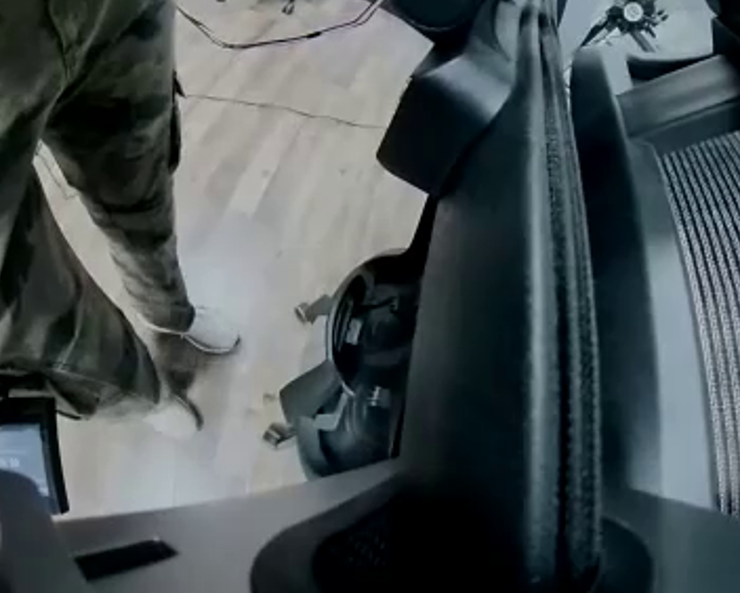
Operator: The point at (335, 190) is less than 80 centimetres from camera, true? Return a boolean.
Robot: false
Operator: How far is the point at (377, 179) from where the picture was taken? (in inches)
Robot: The depth is 51.0 inches.
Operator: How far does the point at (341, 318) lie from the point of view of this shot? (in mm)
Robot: Looks like 351 millimetres.
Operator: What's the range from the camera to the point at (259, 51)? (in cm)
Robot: It's 128.3 centimetres away.
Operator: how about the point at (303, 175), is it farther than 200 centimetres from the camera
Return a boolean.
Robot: false
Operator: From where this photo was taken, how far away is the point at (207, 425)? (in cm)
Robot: 86.7 centimetres, roughly.
